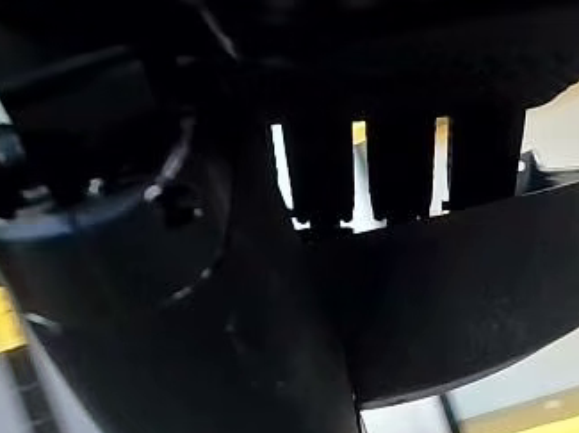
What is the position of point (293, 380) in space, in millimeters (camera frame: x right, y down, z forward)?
(0, 20, 62)

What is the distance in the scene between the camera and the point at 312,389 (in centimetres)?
6.4

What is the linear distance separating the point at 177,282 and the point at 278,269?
0.040 ft

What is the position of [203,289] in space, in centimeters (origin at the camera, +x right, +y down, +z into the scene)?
(-0.9, 0.8, 5.7)

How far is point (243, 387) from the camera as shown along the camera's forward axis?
0.199 ft

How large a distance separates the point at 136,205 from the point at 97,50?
0.050 feet

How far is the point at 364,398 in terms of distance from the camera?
0.248 feet

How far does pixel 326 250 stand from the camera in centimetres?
7.3

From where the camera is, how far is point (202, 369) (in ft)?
0.195

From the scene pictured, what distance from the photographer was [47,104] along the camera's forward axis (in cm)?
5.7

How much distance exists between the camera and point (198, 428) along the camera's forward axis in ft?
0.204

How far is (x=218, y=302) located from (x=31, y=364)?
2.625 feet

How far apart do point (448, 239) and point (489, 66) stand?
2.4cm

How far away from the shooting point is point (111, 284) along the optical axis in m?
0.056

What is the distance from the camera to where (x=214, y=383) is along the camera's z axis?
0.197ft

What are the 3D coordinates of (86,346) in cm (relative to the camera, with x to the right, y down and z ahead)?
(-2.2, 1.4, 5.9)
